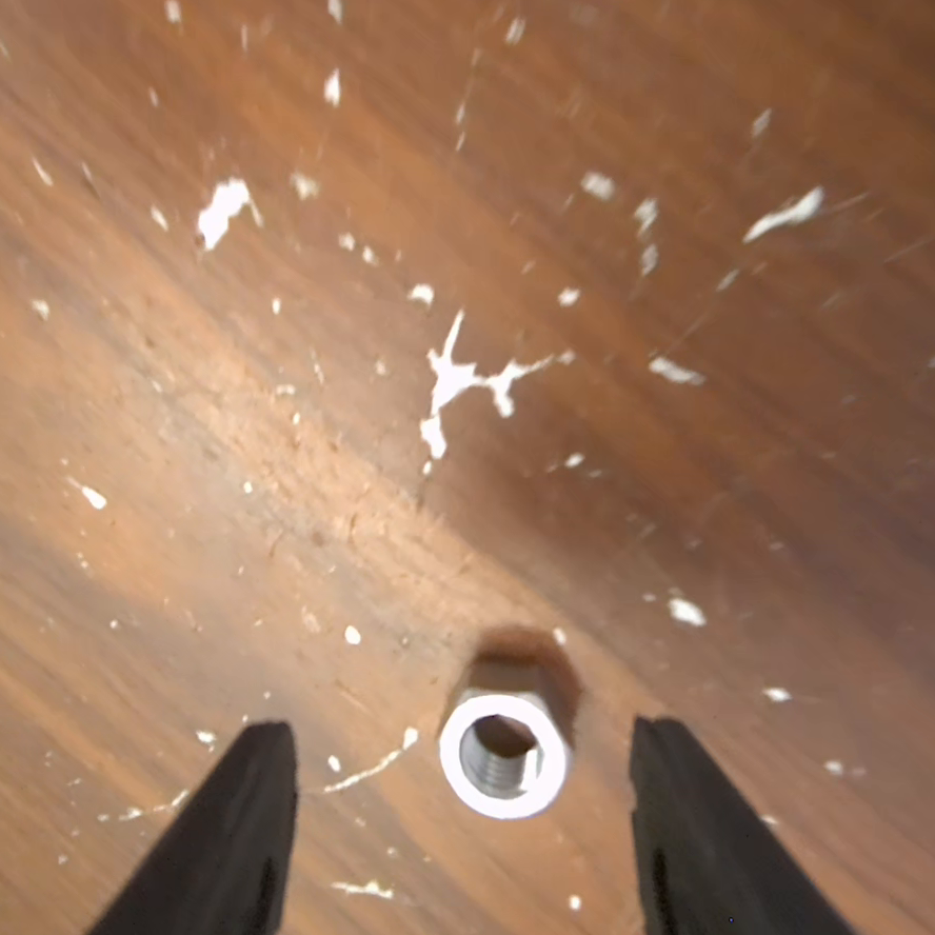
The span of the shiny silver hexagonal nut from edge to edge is 2.4 cm.
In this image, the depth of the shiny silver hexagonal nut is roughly 14.1 cm.
